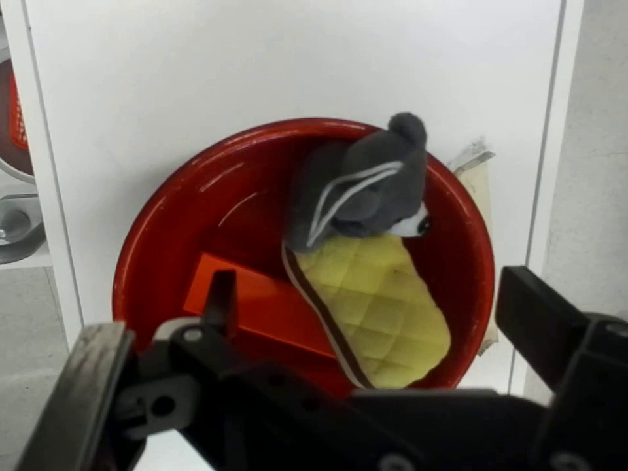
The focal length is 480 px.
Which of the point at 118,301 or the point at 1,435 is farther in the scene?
the point at 1,435

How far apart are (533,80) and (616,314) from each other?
4.746 feet

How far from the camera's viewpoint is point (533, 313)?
0.147 m

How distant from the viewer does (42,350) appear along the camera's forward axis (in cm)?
114.7

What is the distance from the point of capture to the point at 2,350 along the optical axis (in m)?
1.126

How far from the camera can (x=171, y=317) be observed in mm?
215

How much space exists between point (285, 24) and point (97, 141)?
102 mm

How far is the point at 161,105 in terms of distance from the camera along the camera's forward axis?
0.712 feet

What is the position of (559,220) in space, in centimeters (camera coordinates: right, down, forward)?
(64.4, -4.0, 130.9)

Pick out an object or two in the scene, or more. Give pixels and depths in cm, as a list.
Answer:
- orange block [271,310]: 23.4 cm
- red bowl [159,222]: 19.1 cm

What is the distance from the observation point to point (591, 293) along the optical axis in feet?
4.599

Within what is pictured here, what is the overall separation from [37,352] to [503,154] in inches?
48.51

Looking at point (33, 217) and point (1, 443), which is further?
point (1, 443)

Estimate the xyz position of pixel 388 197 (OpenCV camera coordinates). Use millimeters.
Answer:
(25, -13, 163)

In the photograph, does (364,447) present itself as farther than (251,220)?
No

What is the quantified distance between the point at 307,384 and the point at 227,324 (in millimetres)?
39

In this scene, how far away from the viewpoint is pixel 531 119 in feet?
0.812

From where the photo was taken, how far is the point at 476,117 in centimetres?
24.3
